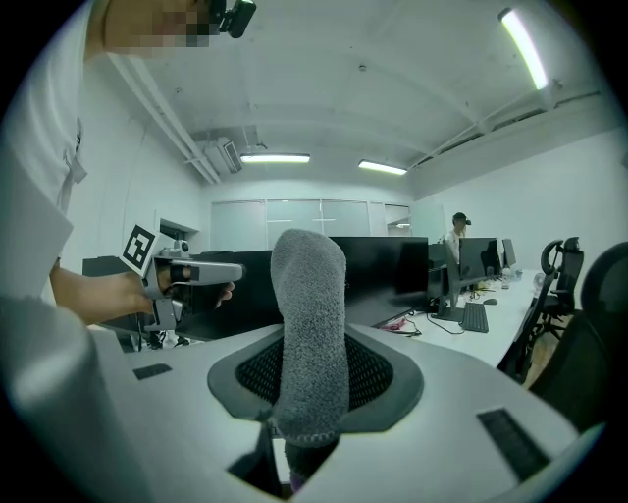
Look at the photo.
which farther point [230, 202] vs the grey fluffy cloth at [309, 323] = Point [230, 202].
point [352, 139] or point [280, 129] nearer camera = Point [280, 129].
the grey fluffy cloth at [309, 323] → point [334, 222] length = 3.29 m.
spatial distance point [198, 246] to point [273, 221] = 1.68 m.
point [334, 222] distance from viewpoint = 3.26 m.
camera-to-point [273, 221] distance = 3.00 m.
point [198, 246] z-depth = 2.64 m.
